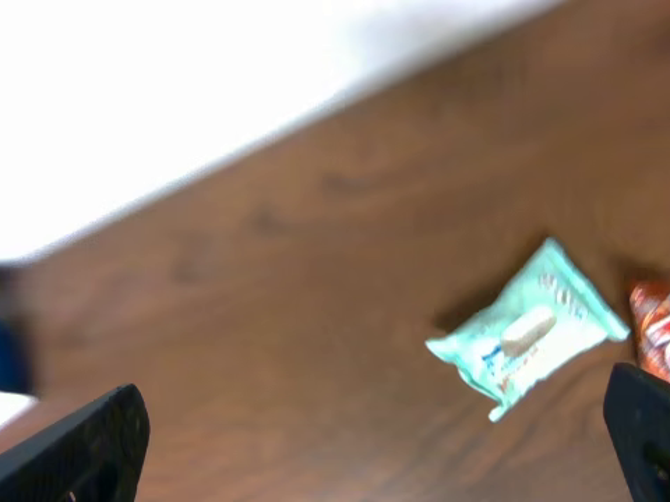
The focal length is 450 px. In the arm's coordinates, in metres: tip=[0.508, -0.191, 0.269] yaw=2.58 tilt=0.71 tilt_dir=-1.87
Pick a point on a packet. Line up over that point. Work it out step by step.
Packet: pixel (549, 318)
Spot straight below the gripper: (439, 379)
Offset right in the image ~ 0.081 m
Offset up in the image ~ 0.044 m
Image right, in the arm's axes = (cos(yaw), sin(yaw)) = (cos(2.58), sin(2.58)) = (-0.846, 0.533)
Image up, in the arm's axes = (-sin(yaw), cos(yaw)) = (-0.533, -0.846)
Move = offset right * image right + offset up * image up = 0.081 * (-0.846, 0.533) + 0.044 * (-0.533, -0.846) = (-0.092, 0.006) m
New position = tip + move = (0.508, -0.191) + (-0.092, 0.006) = (0.416, -0.185) m
Distance to move = sqrt((-0.092)**2 + 0.006**2) = 0.092 m
Lined up before moving (within 0.02 m)? 0.092 >= 0.02, so no
